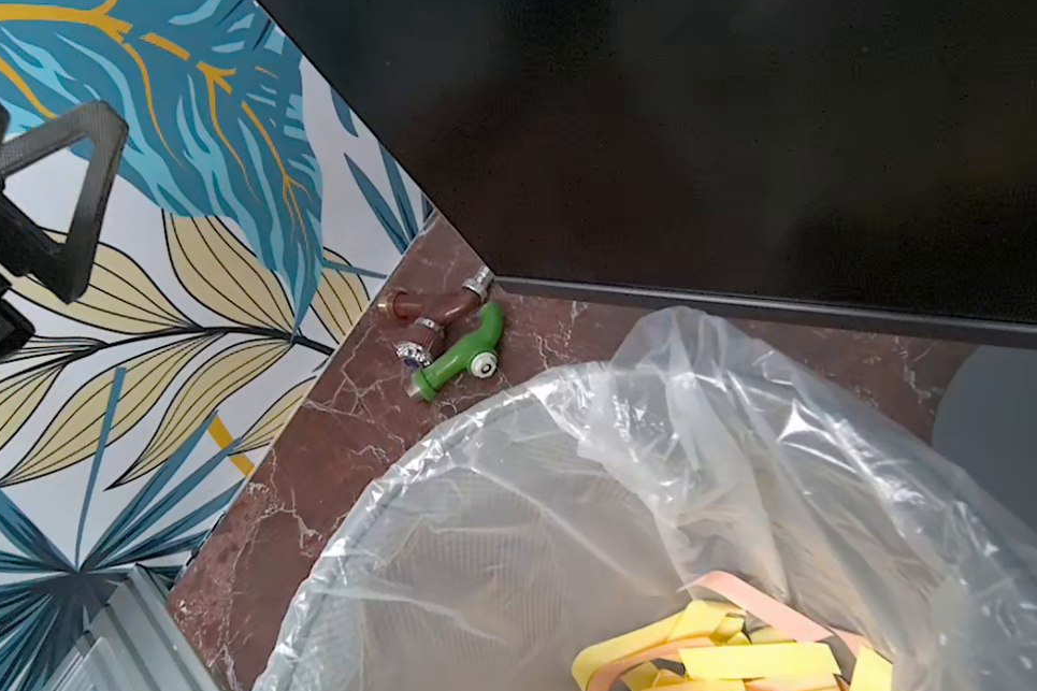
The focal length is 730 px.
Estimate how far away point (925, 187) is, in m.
0.23
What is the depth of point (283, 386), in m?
0.78
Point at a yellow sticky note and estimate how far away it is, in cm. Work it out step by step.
Location: (726, 660)
Edges: (684, 664), (835, 658)
Apparent span = √((835 - 684)² + (664 - 658)²) = 151 px
Actual span ≈ 7.3 cm
Depth = focal length · actual span / apparent span = 730 · 7.3 / 151 = 35.3 cm
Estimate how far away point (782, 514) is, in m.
0.25
